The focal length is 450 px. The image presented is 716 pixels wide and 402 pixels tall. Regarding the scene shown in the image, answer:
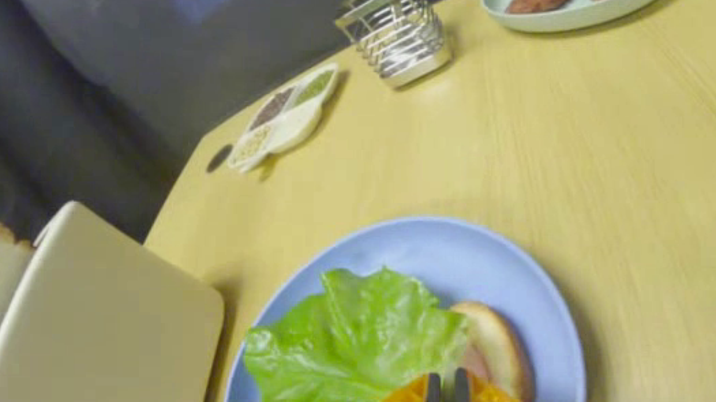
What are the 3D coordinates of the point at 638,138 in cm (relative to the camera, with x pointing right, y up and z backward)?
(16.4, 4.5, -22.5)

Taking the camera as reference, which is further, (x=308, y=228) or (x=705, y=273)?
(x=308, y=228)

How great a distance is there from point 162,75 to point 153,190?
11.28 inches

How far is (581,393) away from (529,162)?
0.18 meters

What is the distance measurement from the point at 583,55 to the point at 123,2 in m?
0.81

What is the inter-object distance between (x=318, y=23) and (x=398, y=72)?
1.225 feet

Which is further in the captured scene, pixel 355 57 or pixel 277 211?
pixel 355 57

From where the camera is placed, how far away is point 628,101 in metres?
0.25

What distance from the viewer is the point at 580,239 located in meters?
0.21

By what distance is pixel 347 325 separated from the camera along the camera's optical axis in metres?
0.20

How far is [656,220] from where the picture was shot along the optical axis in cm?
18.8

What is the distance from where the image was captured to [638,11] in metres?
0.29

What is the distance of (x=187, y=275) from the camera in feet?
1.11

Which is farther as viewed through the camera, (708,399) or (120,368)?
(120,368)

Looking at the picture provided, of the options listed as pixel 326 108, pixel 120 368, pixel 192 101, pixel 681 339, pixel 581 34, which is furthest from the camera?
pixel 192 101

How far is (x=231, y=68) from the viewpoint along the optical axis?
802mm

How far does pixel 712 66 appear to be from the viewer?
21.5 cm

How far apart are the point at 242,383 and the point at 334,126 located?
320 mm

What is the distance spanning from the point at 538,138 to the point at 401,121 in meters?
0.15

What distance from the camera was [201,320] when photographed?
1.089 feet

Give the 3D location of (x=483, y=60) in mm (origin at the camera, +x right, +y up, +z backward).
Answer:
(111, 152, -387)

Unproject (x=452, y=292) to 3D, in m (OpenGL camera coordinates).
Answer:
(0.049, -0.056, -0.228)

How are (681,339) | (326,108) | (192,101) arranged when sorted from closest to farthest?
1. (681,339)
2. (326,108)
3. (192,101)
